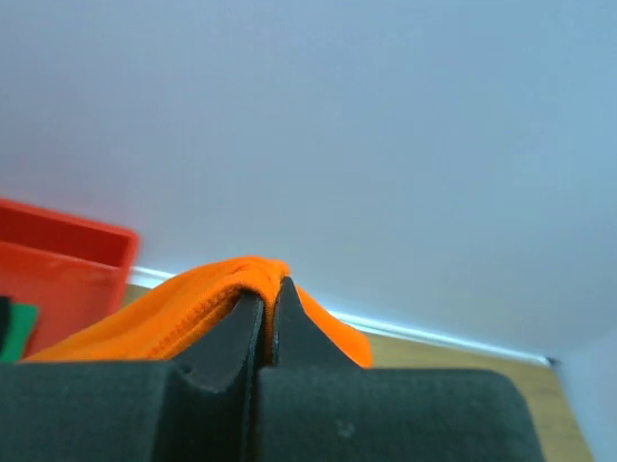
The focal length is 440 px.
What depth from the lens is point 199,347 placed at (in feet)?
0.280

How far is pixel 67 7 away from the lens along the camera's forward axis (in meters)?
0.415

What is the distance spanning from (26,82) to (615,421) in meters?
1.092

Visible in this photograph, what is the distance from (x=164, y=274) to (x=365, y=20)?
482mm

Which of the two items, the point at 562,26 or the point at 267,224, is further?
the point at 267,224

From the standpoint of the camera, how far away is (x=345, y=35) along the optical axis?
1.468 ft

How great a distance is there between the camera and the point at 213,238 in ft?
2.144

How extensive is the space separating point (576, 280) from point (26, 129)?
85.6 centimetres

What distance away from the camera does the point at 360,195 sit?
603 millimetres

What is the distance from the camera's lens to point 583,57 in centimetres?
47.6

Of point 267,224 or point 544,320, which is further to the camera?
point 544,320

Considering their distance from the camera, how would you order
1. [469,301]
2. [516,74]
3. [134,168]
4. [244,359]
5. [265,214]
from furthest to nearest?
1. [469,301]
2. [265,214]
3. [134,168]
4. [516,74]
5. [244,359]

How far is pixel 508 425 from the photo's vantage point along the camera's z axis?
0.101ft

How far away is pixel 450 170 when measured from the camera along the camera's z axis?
0.579m

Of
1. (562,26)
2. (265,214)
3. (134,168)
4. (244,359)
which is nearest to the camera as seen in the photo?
(244,359)

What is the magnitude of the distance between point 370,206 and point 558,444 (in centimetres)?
58.9

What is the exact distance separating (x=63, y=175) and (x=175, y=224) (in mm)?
160

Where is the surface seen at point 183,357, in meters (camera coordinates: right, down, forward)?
(-0.023, 0.023, 0.080)

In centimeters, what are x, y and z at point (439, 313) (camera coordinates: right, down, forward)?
(24.0, 15.2, 81.3)

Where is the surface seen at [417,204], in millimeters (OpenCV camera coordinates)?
(151, -38, 619)

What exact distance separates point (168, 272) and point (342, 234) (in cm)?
28.9

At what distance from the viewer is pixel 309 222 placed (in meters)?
0.635

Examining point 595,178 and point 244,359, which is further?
point 595,178
